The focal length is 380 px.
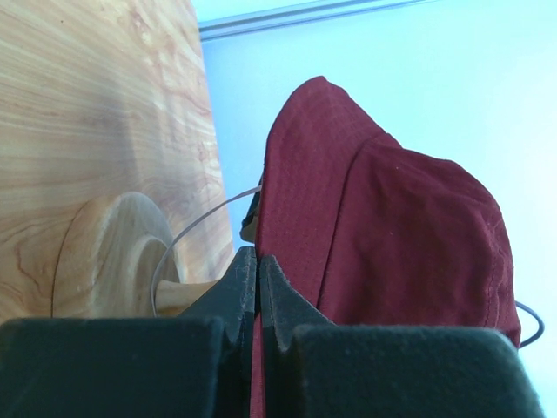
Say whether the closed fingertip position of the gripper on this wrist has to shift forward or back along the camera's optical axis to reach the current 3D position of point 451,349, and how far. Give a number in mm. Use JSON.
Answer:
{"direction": "back", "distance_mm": 115}

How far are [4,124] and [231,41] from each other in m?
0.71

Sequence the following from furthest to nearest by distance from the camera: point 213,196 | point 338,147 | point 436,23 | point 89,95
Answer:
point 436,23, point 213,196, point 89,95, point 338,147

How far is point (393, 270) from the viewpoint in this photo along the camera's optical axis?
194 millimetres

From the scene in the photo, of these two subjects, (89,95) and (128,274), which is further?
(89,95)

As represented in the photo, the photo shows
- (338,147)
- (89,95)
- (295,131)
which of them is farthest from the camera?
(89,95)

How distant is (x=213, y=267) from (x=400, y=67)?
57.9 cm

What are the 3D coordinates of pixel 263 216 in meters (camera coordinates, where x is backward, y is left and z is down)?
(-0.152, 0.006, 0.003)

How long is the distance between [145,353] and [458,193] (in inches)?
8.36

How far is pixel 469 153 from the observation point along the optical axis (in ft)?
2.70

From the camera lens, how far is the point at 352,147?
215 mm

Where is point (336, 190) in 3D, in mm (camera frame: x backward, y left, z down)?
(-197, -30, -10)

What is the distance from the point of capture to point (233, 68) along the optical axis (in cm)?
80.4

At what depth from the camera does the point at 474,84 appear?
80.4cm

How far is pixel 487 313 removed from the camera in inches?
7.40

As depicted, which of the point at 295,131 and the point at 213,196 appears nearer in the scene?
the point at 295,131

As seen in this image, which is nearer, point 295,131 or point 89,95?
point 295,131

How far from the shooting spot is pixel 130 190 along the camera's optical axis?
0.947 ft

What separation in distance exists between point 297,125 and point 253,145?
2.143ft

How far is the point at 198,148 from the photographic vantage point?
561 mm

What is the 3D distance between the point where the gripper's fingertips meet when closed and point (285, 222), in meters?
0.02

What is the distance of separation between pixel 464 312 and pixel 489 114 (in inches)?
29.92

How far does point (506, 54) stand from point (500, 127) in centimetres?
14.8

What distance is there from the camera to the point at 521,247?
2.787 feet

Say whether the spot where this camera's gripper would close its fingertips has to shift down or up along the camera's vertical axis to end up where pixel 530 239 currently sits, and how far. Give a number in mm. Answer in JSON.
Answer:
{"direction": "down", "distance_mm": 48}

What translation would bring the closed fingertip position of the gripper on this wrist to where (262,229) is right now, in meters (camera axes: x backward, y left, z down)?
(-0.001, -0.002, -0.012)

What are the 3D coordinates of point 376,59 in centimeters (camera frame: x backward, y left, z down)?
(-79.9, -20.4, -31.3)
